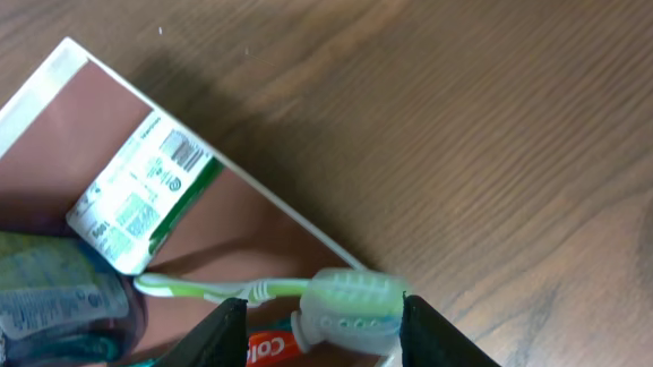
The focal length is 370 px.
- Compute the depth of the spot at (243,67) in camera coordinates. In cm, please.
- ~25.1 cm
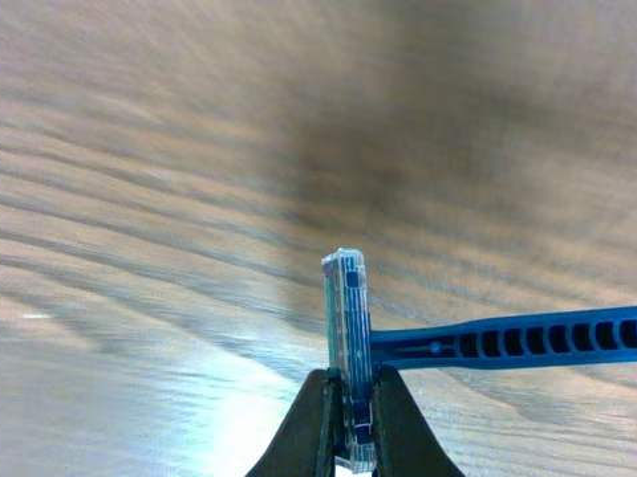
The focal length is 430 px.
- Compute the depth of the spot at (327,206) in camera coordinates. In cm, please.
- ~15.8 cm
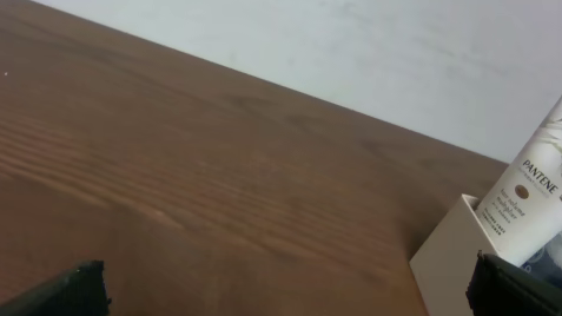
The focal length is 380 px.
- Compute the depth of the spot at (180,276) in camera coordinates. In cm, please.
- ~27.9 cm
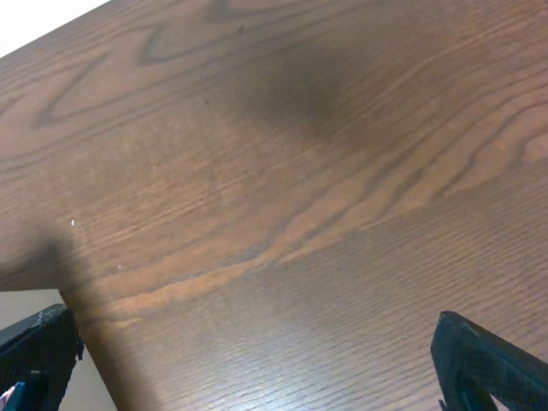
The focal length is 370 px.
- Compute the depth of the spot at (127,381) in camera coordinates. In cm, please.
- ~33.0 cm
